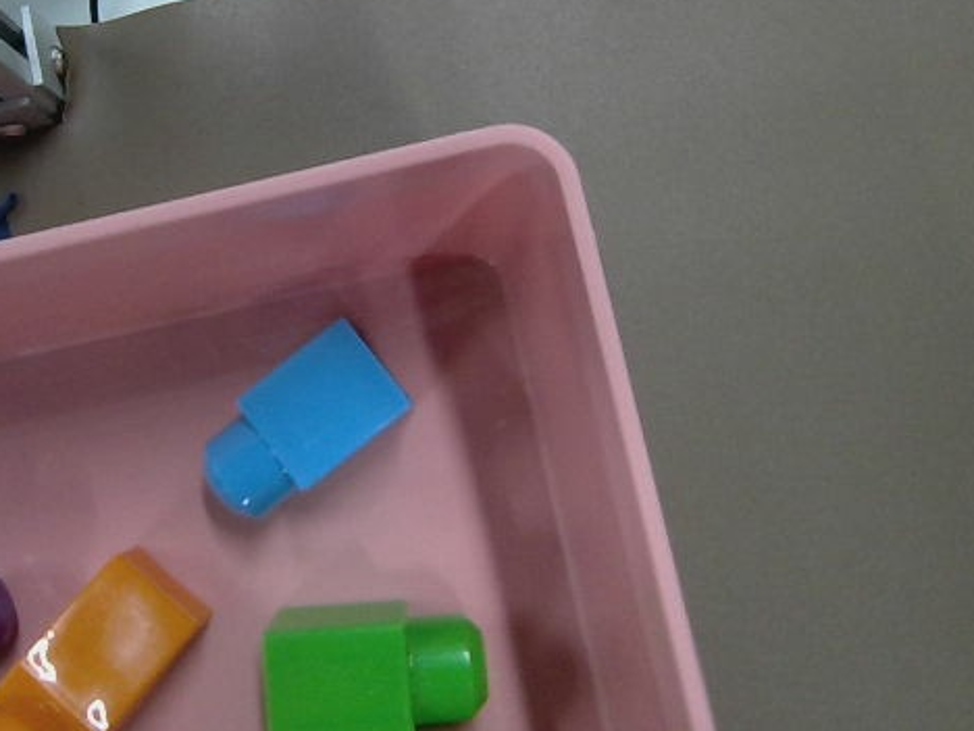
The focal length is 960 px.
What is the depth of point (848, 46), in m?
0.30
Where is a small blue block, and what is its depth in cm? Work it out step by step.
Position in the image: (329, 398)
Endpoints: (214, 491), (377, 361)
Size in pixels = √((377 - 214)² + (491 - 361)²) = 208 px
True size ≈ 5.8 cm
Distance = focal length · true size / size in pixels = 960 · 5.8 / 208 = 26.8 cm
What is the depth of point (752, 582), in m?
0.28
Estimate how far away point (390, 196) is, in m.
0.22
